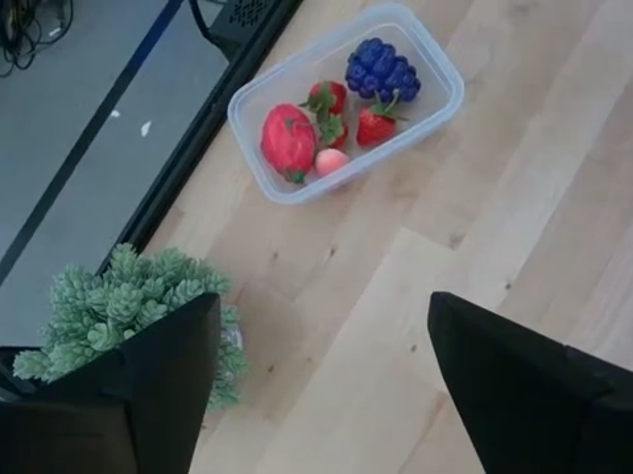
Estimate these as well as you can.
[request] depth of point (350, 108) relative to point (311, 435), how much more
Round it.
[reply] Point (350, 108) is 6 cm farther back.
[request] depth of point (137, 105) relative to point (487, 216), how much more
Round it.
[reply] Point (137, 105) is 124 cm farther back.
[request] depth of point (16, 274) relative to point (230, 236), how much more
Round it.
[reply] Point (16, 274) is 114 cm farther back.
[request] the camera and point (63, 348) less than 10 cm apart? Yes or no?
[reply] No
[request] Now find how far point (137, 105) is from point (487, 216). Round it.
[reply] Best guess: 156 cm.
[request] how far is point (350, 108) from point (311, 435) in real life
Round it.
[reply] 28 cm
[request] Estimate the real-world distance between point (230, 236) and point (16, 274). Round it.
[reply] Approximately 156 cm.
